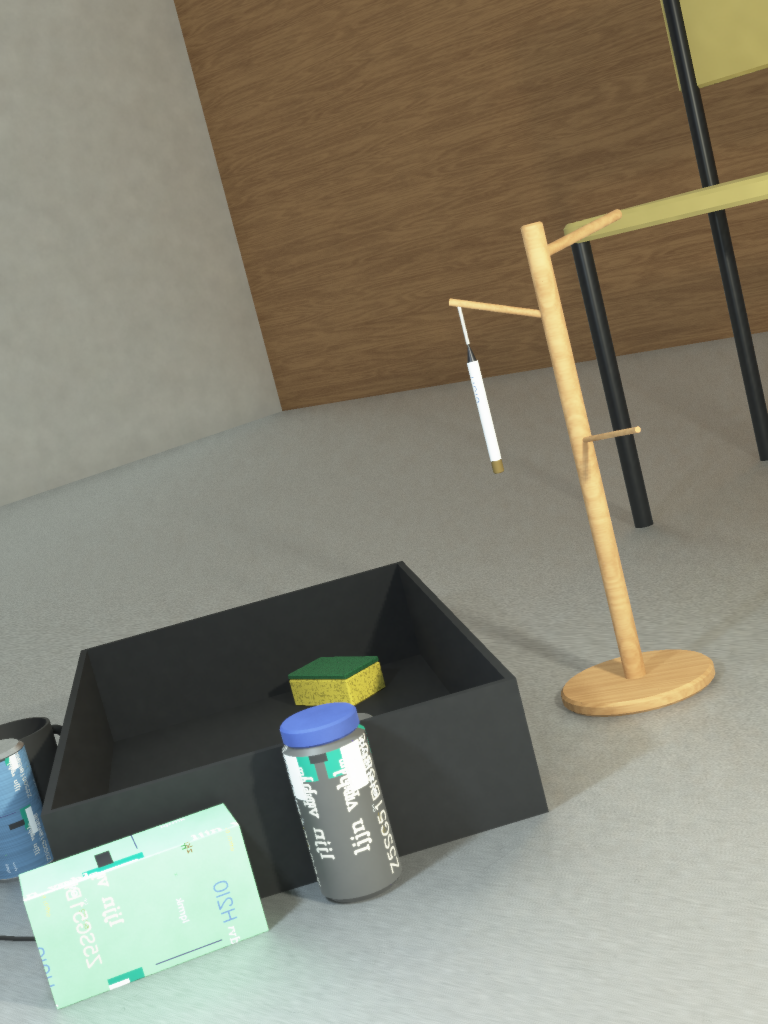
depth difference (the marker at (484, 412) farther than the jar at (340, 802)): 0.32 m.
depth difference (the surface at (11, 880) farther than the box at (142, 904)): 0.28 m.
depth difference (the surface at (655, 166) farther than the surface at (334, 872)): 3.28 m.
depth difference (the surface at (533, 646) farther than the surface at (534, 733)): 0.30 m.
